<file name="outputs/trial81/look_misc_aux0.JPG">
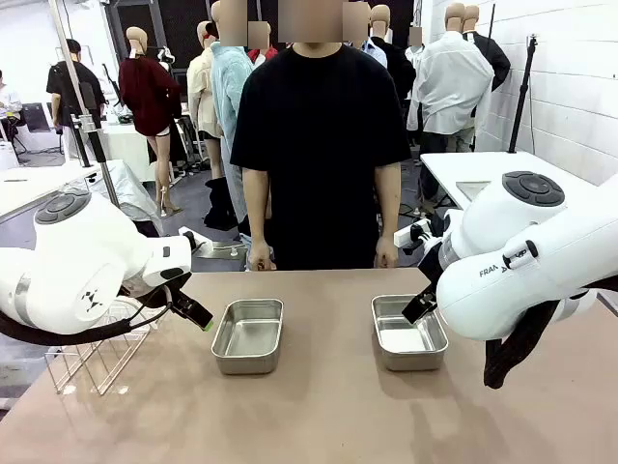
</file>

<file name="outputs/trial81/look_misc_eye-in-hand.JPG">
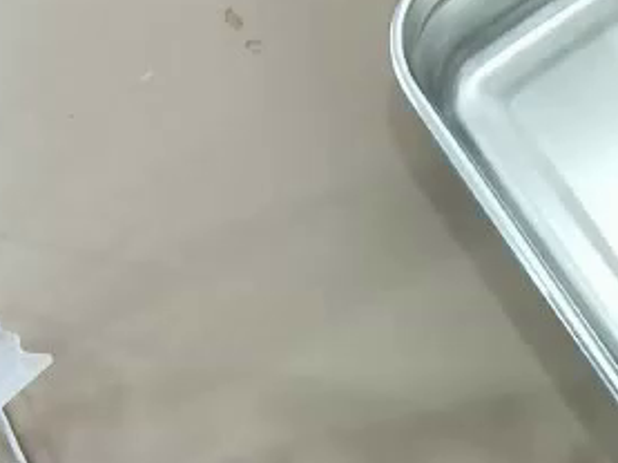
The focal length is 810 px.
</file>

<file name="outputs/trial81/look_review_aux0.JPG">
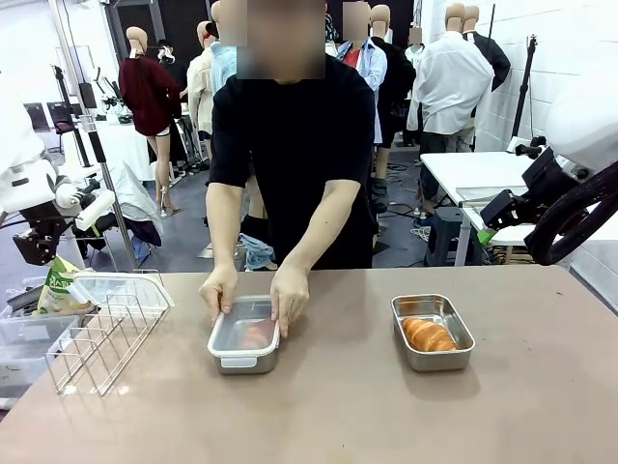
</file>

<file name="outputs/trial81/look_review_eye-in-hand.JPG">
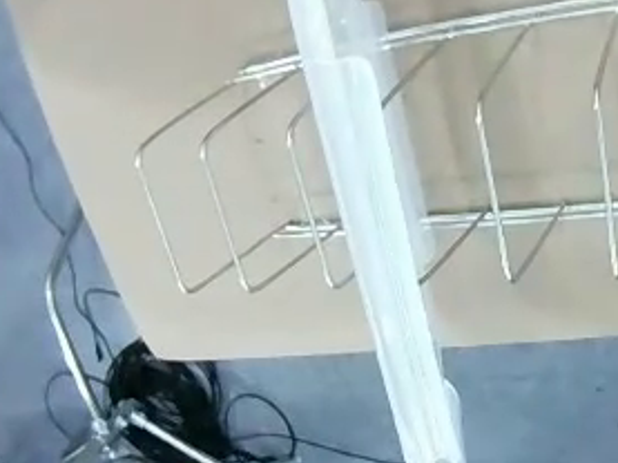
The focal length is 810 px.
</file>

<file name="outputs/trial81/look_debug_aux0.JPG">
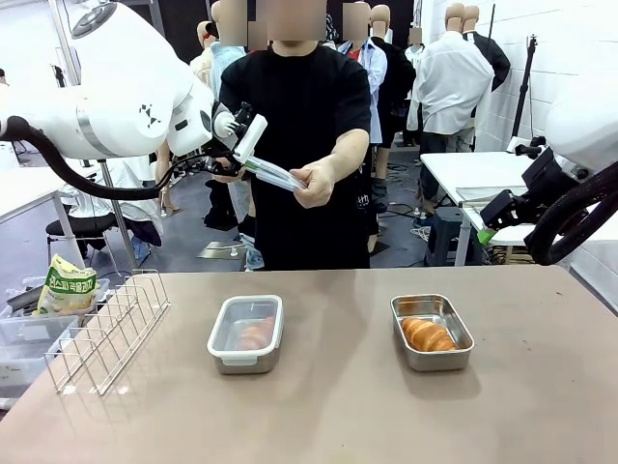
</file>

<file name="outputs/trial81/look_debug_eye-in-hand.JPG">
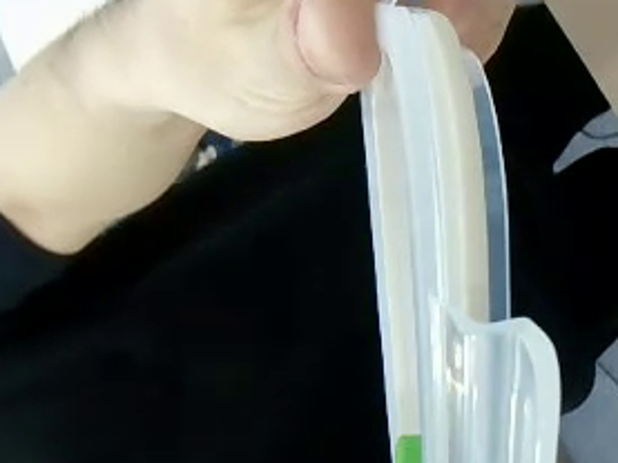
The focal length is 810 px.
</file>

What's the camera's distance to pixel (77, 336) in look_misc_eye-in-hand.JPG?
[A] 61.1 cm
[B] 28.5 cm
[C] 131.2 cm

[B] 28.5 cm

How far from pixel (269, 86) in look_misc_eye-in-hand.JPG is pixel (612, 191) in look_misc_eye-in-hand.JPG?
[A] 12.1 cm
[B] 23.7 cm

[A] 12.1 cm

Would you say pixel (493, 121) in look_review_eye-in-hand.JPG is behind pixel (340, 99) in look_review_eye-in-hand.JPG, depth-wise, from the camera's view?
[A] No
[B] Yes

[B] Yes

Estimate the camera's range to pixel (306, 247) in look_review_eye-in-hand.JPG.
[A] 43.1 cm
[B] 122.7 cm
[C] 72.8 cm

[A] 43.1 cm

